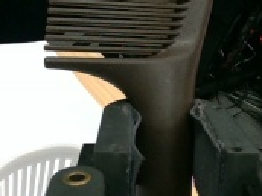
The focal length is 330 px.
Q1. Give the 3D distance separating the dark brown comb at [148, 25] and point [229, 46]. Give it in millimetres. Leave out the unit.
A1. 1720

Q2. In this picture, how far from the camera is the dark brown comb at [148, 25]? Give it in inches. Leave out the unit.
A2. 3.6

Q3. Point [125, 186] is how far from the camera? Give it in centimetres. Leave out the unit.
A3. 7.2

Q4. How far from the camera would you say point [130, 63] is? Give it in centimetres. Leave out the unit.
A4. 8.9

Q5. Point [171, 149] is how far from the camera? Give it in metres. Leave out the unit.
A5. 0.090

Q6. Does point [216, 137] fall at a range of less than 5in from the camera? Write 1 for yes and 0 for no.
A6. 1

